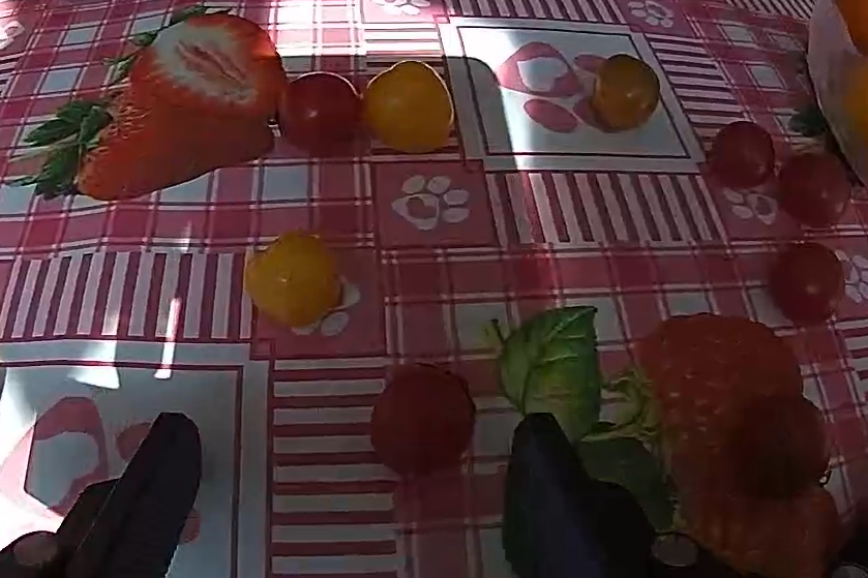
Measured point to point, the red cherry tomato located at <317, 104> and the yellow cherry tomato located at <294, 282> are 5.2 cm apart.
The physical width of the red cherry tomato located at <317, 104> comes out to 2.1 cm.
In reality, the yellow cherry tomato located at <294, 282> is 2.0 cm wide.
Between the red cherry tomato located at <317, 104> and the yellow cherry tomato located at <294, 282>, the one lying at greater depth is the red cherry tomato.
